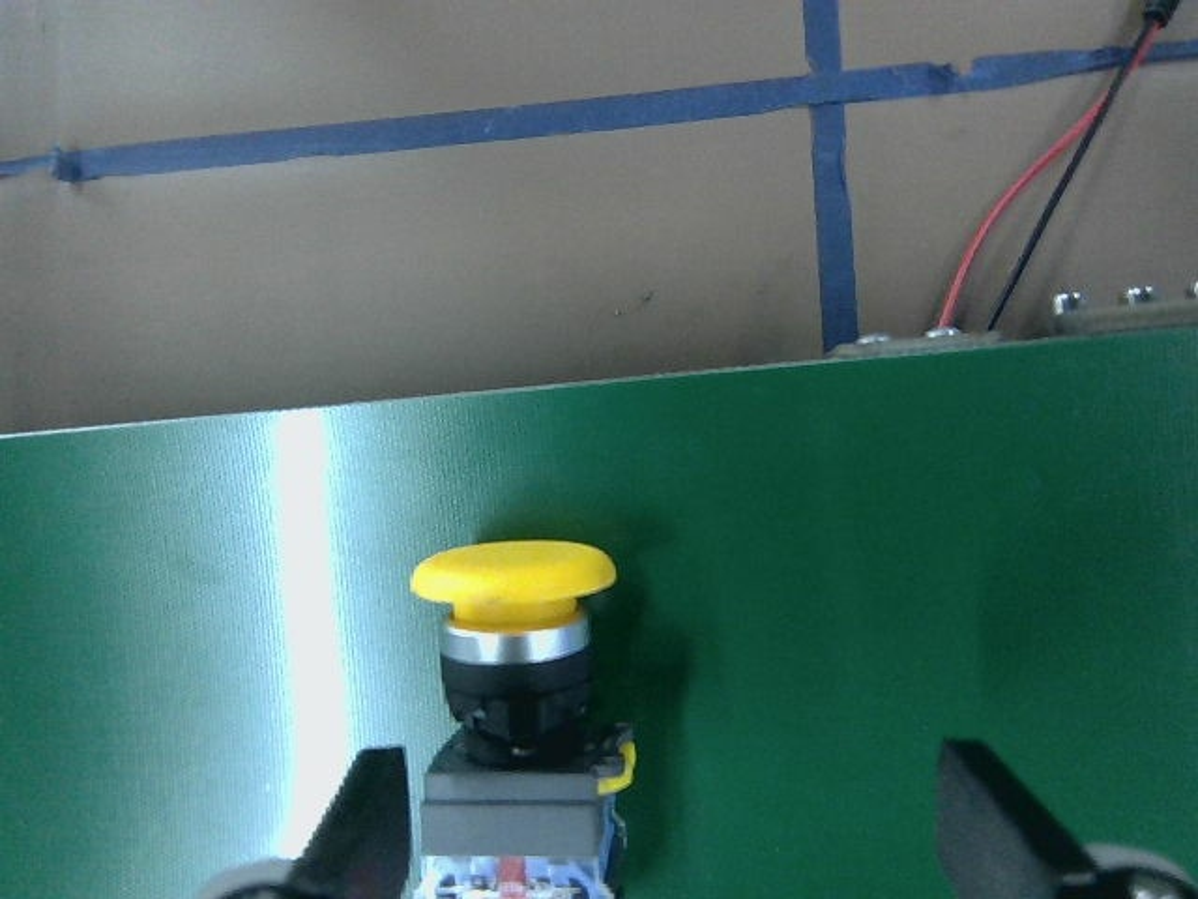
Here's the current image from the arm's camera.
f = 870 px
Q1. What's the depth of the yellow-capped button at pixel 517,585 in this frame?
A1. The range from the camera to the yellow-capped button at pixel 517,585 is 17 centimeters.

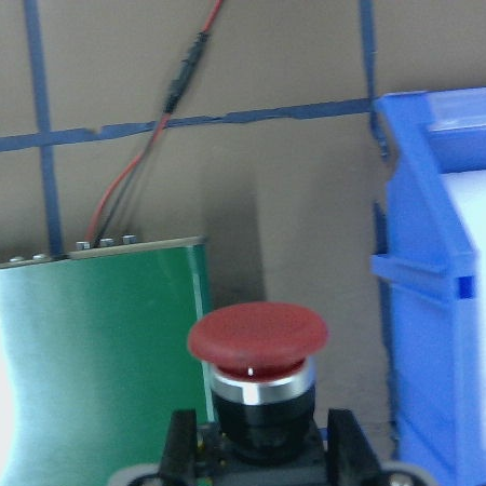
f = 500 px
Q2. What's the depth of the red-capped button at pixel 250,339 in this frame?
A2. The range from the camera to the red-capped button at pixel 250,339 is 14 centimeters.

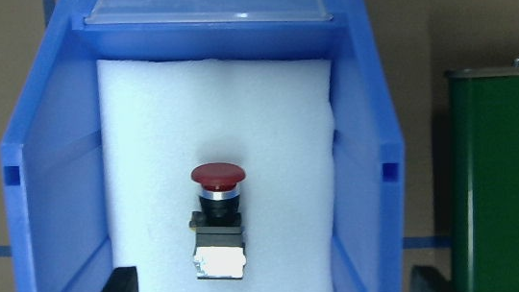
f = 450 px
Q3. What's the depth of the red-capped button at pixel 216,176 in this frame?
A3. The range from the camera to the red-capped button at pixel 216,176 is 30 centimeters.

